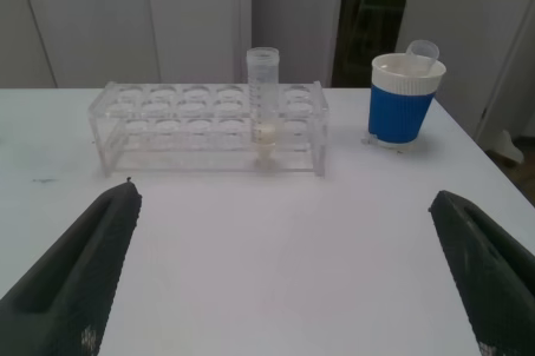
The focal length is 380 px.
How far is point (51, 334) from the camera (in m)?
0.072
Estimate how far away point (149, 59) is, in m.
1.326
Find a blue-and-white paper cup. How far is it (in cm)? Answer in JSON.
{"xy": [402, 92], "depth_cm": 40.8}
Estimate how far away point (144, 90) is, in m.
0.426
